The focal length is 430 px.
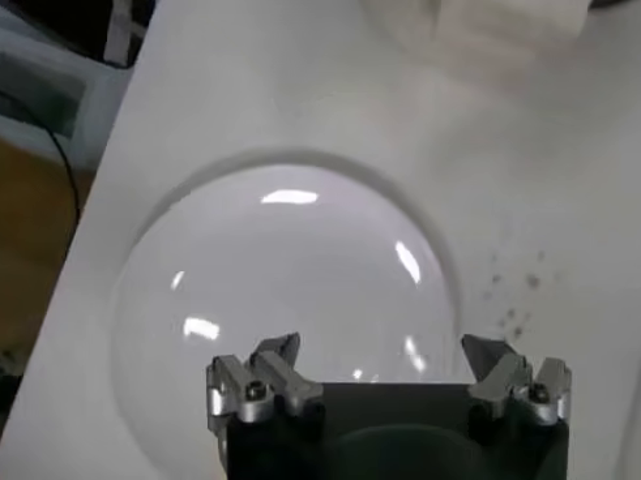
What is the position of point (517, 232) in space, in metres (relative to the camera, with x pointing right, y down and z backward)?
(0.214, -0.008, -0.444)

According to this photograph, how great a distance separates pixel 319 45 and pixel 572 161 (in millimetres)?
302

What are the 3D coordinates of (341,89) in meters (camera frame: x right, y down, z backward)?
(0.023, -0.155, -0.440)

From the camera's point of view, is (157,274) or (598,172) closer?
(157,274)

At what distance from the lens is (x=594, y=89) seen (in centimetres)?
45.2

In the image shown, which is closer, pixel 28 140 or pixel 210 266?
pixel 210 266

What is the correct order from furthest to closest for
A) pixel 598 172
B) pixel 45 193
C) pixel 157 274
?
pixel 45 193, pixel 598 172, pixel 157 274

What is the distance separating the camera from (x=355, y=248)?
1.394 ft

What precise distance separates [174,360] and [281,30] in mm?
342

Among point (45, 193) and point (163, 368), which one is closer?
point (163, 368)

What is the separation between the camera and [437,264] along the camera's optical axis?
0.439m

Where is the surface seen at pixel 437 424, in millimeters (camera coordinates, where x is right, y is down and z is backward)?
(39, 61, -137)

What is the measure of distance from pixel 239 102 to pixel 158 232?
15.0 cm

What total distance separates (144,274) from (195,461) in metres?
0.181

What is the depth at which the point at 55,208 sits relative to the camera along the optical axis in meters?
1.164

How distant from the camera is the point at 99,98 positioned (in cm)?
92.2

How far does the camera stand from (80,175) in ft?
3.720

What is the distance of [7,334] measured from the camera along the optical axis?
1.164 m

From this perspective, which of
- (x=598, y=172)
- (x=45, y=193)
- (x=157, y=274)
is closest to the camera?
(x=157, y=274)

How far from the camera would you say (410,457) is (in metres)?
0.121

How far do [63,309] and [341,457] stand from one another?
383 millimetres

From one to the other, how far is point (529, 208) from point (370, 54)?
23.7 cm

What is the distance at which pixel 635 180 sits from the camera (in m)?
0.450
